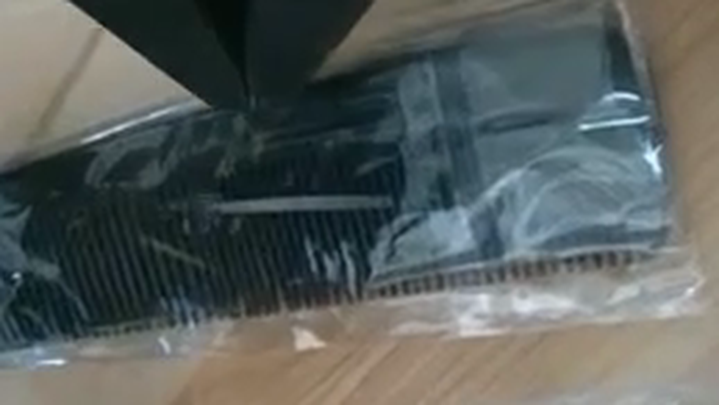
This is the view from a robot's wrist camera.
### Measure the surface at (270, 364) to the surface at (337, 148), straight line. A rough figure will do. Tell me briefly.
Roughly 3 centimetres.

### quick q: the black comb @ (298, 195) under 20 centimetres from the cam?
Yes.

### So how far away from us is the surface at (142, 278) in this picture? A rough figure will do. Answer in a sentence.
It's 14 centimetres away.

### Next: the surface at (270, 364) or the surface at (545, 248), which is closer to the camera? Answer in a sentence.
The nearer one is the surface at (545, 248).

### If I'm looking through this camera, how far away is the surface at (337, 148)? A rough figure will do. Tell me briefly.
Estimated at 12 centimetres.

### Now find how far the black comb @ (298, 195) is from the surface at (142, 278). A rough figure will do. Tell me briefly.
Estimated: 3 centimetres.

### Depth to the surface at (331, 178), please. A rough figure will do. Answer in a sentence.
The depth is 12 centimetres.

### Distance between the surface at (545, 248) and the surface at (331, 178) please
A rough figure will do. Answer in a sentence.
The distance is about 3 centimetres.

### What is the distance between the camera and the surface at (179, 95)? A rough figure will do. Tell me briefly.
About 13 centimetres from the camera.

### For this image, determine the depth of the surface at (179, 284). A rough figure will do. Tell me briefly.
Maybe 13 centimetres.

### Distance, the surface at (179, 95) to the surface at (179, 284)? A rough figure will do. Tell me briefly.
~3 centimetres

